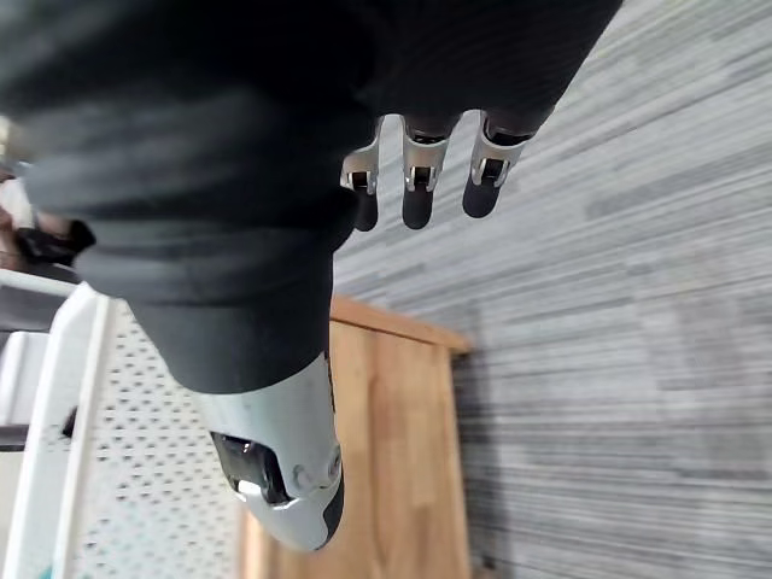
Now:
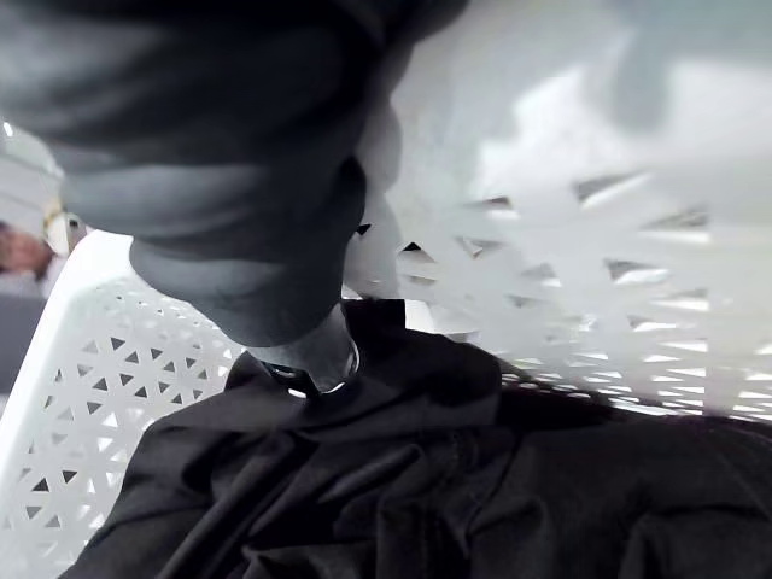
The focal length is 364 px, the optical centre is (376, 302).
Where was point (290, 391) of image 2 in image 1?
on the gripper
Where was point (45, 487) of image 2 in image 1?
out of view
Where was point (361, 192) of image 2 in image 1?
on the gripper
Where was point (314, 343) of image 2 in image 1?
on the gripper
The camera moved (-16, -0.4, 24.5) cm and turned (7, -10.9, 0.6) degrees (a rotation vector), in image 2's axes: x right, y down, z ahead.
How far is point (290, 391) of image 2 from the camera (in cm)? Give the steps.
In image 1: it moves with the camera, so can't triangulate
Depth ≈ 10.6 cm
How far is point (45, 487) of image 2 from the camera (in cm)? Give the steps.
In image 1: out of view, so can't triangulate
Depth ≈ 15.8 cm
